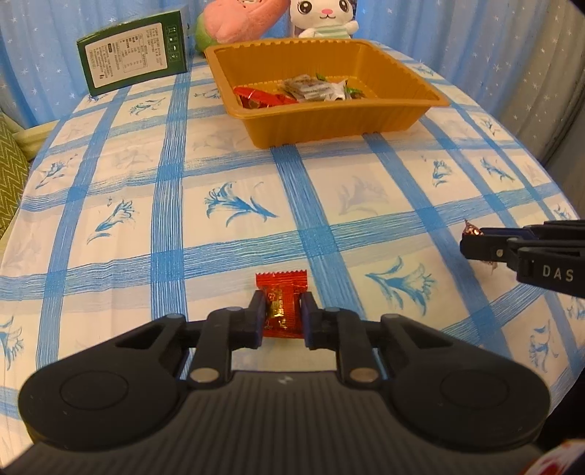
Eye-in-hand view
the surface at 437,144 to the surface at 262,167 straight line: 23.7 centimeters
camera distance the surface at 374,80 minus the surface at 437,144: 5.5 centimeters
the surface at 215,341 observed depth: 7.6 centimeters
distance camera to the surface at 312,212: 23.2 centimeters
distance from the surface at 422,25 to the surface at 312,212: 81.5 centimeters
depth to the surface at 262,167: 26.4 centimeters
